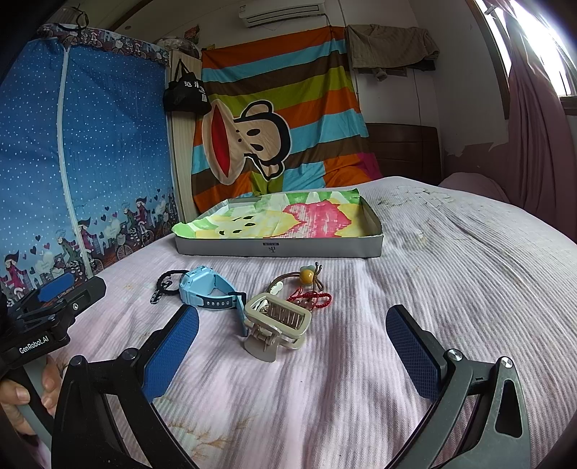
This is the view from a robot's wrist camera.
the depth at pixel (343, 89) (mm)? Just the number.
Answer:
1347
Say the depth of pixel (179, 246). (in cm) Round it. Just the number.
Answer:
35
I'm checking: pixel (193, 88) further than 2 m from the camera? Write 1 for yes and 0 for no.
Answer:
0
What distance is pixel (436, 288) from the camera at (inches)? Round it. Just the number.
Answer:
8
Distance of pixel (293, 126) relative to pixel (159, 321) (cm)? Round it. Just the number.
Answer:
160
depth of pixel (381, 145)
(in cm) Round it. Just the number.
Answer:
149
